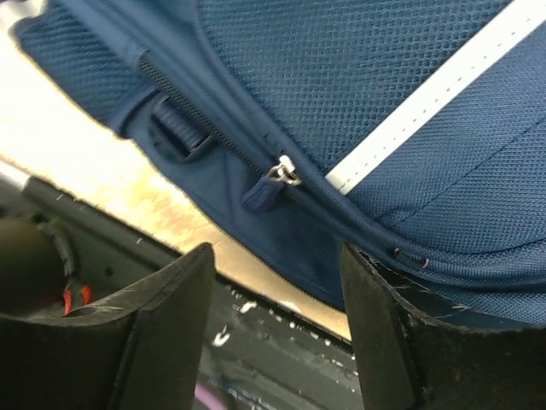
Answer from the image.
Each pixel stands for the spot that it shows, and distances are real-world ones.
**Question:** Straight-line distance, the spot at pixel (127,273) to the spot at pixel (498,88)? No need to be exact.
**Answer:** 210 mm

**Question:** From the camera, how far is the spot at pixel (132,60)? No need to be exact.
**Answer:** 134 mm

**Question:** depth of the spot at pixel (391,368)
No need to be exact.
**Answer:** 79 mm

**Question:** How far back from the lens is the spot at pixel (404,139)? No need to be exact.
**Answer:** 107 mm

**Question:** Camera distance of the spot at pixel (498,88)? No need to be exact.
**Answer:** 97 mm

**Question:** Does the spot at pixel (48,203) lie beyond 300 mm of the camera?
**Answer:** nope

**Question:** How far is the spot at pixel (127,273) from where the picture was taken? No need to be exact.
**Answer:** 210 mm

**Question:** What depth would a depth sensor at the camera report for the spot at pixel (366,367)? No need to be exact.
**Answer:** 100 mm

